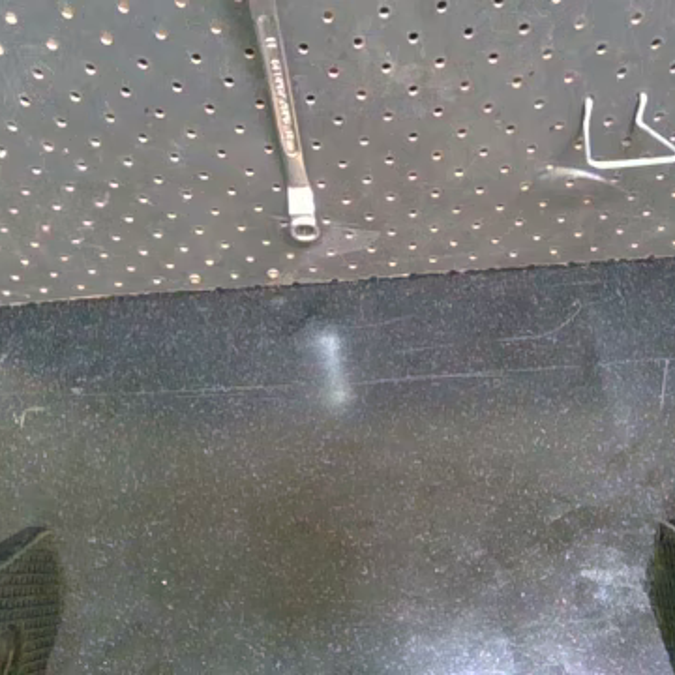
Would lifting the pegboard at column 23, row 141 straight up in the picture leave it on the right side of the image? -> no
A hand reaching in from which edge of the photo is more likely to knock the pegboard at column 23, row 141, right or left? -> left
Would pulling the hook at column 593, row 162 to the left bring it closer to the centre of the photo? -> yes
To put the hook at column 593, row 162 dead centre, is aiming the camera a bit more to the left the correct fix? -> no
